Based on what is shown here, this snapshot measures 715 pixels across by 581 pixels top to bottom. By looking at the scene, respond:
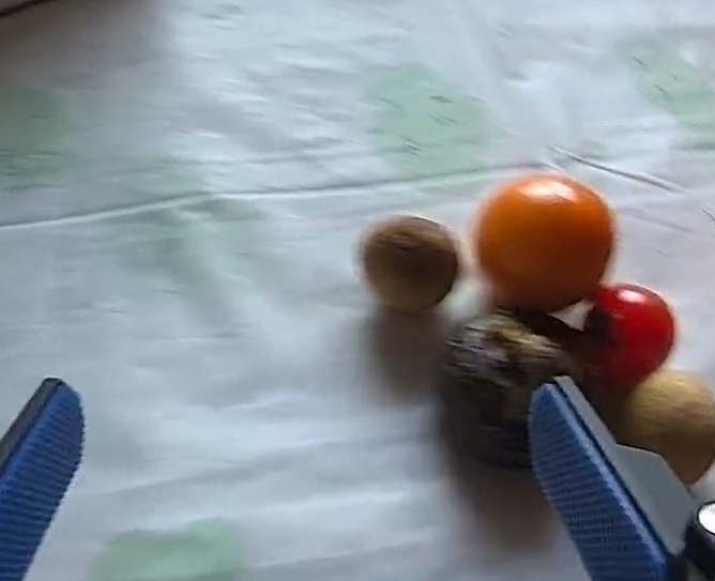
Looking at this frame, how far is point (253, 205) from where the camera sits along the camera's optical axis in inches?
8.00

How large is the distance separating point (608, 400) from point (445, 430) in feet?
0.145

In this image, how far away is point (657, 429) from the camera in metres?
0.140

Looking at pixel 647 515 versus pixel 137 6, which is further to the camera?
pixel 137 6

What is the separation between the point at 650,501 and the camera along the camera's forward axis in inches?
3.23

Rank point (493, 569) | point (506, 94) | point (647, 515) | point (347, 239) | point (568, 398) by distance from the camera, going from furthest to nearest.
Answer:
1. point (506, 94)
2. point (347, 239)
3. point (493, 569)
4. point (568, 398)
5. point (647, 515)

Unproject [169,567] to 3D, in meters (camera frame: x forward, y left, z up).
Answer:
(0.134, 0.040, -0.063)

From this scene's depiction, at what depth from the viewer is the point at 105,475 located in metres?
0.147

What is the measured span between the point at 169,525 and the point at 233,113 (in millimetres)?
149

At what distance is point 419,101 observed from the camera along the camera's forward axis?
0.240m

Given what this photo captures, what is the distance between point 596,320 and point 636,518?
8.5 centimetres

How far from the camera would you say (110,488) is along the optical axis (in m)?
0.145

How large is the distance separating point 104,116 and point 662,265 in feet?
0.668

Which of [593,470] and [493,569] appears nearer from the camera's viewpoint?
[593,470]

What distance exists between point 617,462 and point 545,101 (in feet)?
0.609

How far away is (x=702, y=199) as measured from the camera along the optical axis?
0.704 ft

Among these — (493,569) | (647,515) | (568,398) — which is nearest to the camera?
(647,515)

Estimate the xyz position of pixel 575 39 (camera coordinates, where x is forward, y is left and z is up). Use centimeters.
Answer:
(27.5, -10.2, 11.2)

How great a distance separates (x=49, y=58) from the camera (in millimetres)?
251

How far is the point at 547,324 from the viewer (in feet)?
0.520

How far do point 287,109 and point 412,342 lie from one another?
0.348 ft

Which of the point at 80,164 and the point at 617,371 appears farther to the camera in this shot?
the point at 80,164

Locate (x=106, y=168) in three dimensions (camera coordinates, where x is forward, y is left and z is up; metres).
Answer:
(0.210, 0.085, 0.041)
